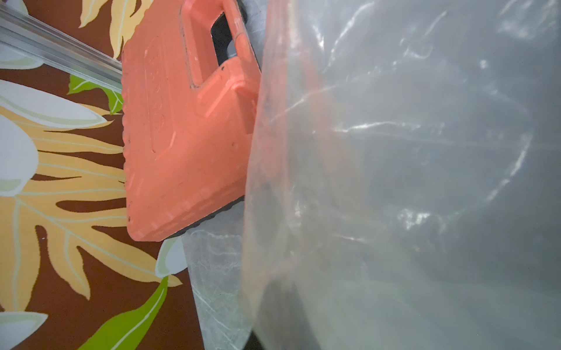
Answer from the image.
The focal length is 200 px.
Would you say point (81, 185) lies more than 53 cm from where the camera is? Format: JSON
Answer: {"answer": false}
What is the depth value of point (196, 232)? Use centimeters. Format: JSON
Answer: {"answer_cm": 23.3}
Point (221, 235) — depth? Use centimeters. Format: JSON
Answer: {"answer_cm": 21.0}
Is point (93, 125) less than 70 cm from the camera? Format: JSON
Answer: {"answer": true}
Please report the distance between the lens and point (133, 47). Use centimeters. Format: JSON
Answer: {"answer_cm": 26.2}
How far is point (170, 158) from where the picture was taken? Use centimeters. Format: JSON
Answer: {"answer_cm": 17.8}
